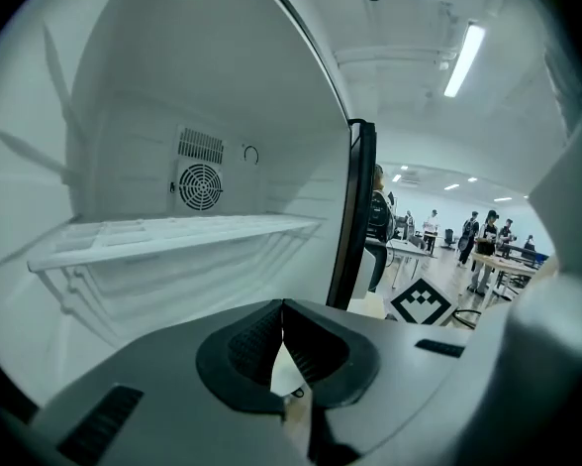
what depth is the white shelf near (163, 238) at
0.072 meters

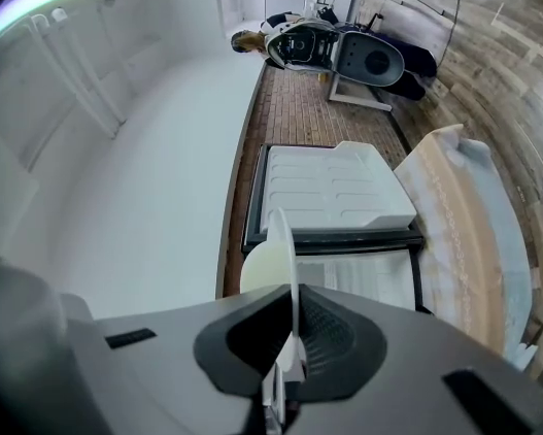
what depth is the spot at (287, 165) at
0.474 meters

